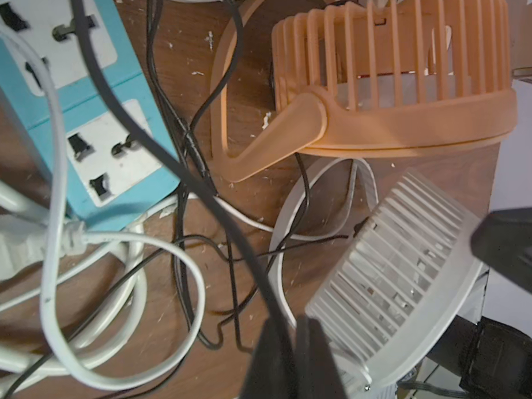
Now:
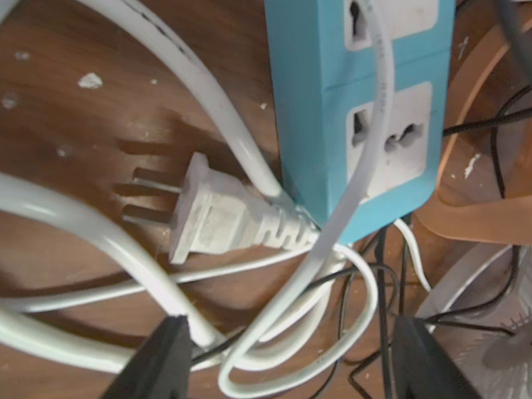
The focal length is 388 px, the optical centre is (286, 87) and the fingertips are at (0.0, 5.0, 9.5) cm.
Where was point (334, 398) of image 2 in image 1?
[209, 350]
